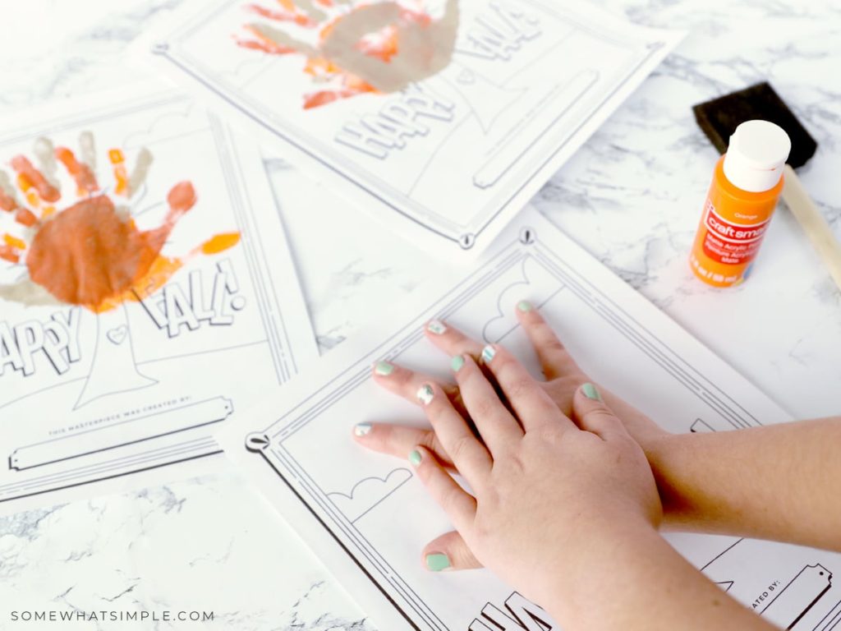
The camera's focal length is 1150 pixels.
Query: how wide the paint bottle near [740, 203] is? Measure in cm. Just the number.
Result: 3.9
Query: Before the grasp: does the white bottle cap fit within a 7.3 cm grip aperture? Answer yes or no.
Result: yes
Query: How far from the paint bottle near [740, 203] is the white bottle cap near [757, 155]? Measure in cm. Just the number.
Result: 3.2
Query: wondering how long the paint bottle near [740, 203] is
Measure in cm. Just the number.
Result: 9.9
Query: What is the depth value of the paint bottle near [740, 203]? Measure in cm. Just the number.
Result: 65.9
